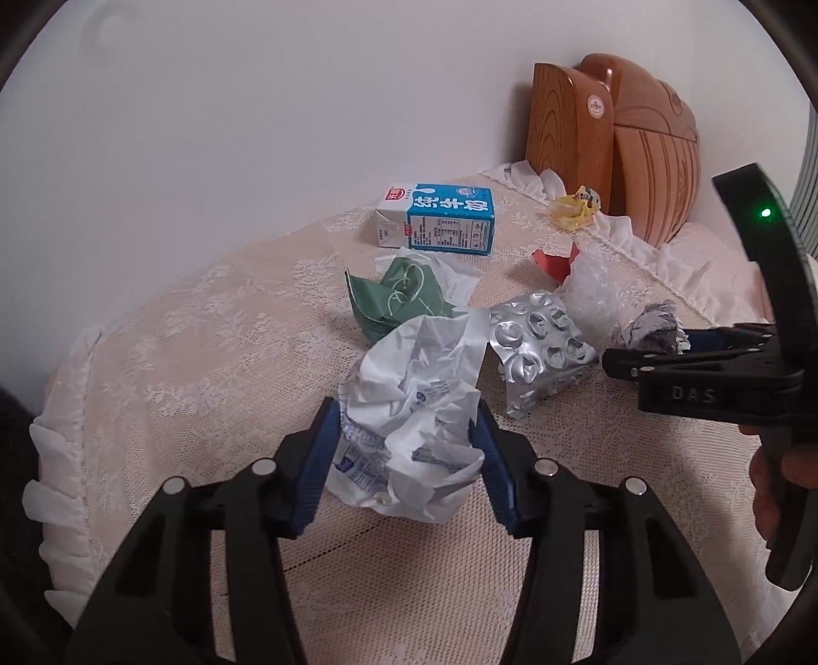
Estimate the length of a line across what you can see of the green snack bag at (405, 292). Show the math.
Physical size ≈ 5.6 cm
Edge pixels: (352, 310), (437, 282)
Size in pixels = √((437 − 352)² + (310 − 282)²) = 89 px
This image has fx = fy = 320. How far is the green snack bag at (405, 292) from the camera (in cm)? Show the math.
Distance from the camera = focal length × physical size ÷ size in pixels = 320 × 5.6 ÷ 89 = 20.1 cm
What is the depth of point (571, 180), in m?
0.36
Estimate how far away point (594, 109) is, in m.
0.30
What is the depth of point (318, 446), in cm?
8.8
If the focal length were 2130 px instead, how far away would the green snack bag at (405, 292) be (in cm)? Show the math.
Distance from the camera = focal length × physical size ÷ size in pixels = 2130 × 5.6 ÷ 89 = 134.0 cm
